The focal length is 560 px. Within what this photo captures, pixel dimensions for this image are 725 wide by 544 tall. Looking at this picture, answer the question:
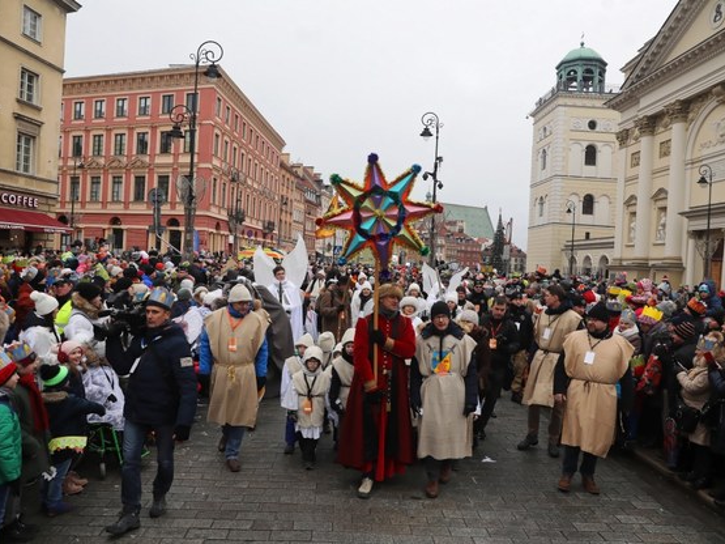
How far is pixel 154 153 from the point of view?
47.2 m

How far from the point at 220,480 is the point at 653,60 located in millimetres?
34948

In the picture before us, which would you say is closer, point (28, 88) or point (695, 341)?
point (695, 341)

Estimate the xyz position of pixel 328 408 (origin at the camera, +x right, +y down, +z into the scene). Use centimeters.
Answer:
(-41, 162, 664)

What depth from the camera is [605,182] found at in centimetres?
5625

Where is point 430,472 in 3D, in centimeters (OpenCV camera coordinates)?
(68, 200, 556)

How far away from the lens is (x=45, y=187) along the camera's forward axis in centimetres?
2813

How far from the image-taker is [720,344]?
552 cm

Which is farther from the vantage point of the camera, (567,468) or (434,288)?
(434,288)

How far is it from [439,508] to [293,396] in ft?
6.68

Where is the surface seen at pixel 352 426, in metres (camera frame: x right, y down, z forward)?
(-0.11, 1.54, 5.57)

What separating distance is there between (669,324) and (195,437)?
20.3 feet

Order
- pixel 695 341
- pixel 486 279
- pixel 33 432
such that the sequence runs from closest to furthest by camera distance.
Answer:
pixel 33 432, pixel 695 341, pixel 486 279

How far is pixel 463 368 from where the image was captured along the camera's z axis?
564cm

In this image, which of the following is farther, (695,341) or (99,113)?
(99,113)

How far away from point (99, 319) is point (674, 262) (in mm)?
29981

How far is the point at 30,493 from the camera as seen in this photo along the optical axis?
523 cm

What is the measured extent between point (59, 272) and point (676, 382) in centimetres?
955

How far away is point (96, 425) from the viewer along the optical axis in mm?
5673

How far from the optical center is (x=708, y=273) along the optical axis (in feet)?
87.1

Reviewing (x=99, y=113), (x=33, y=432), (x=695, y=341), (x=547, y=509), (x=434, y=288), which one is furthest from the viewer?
(x=99, y=113)

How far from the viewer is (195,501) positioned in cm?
516

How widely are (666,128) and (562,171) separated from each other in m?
25.2
